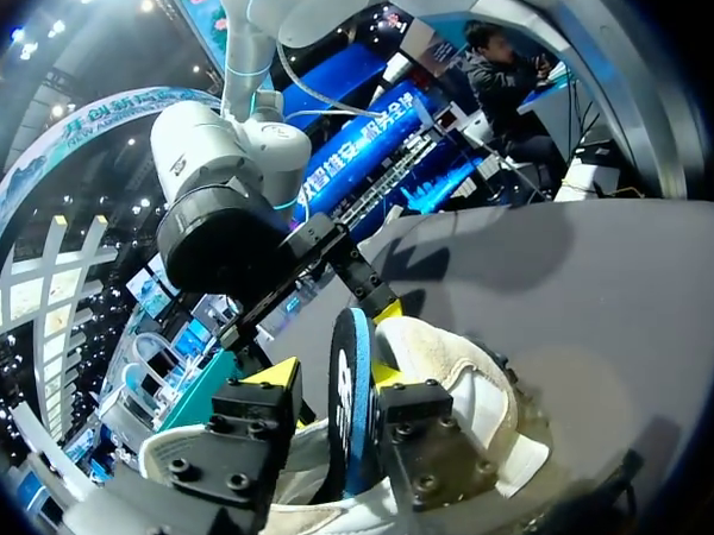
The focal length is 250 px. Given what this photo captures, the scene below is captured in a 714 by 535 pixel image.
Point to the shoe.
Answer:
(471, 389)

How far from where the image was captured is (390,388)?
8.1 cm

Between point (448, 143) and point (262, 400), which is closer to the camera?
point (262, 400)

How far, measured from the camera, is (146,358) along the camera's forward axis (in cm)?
374.3

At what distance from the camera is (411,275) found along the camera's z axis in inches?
17.03

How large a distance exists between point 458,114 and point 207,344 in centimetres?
784.1

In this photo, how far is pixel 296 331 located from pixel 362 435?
2.338 feet

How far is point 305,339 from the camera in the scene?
2.020 feet

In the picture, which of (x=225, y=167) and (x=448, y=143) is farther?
(x=448, y=143)

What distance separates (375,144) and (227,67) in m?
1.939

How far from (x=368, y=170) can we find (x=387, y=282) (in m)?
1.959

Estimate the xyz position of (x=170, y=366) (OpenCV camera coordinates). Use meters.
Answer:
(-4.210, 2.281, 4.251)

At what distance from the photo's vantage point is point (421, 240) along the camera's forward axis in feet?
1.697

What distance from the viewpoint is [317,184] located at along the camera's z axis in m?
2.073

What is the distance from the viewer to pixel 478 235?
0.341 metres

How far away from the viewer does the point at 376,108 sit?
2030mm

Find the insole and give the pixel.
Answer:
[352, 389]

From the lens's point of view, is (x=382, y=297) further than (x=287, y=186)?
No

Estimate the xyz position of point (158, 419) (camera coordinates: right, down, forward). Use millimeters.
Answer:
(-4417, 3459, 3556)
